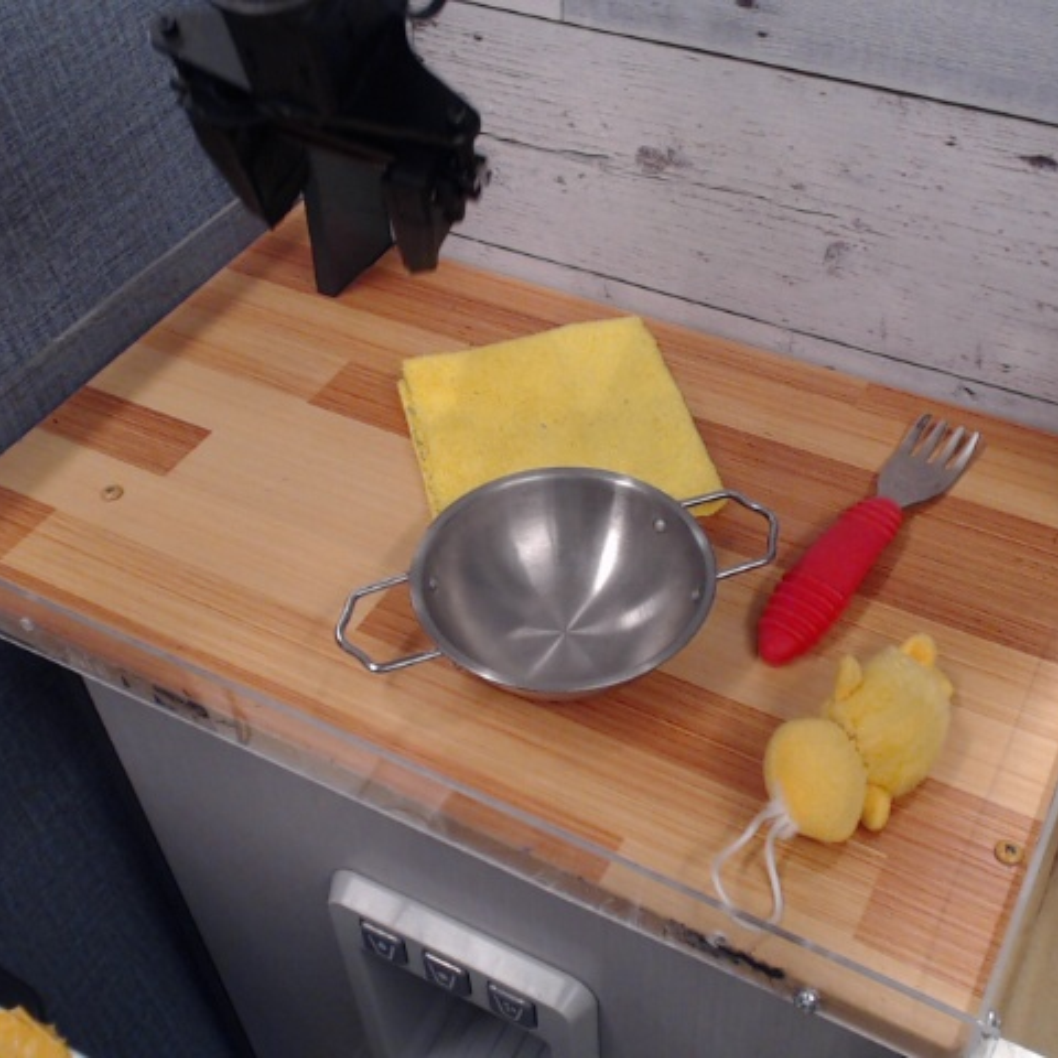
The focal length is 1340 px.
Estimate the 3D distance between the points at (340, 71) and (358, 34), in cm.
1.2
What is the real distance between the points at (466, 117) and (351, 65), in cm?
3.7
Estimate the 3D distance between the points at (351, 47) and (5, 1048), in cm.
26.4
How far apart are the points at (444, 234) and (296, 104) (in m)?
0.068
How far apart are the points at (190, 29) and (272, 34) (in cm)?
5.3
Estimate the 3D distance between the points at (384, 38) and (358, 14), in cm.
1.7
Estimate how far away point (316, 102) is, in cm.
37.2
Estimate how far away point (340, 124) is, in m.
0.395
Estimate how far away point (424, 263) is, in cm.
41.9
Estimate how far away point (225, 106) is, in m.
0.402
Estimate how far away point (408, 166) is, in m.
0.382
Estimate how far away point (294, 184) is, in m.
0.444
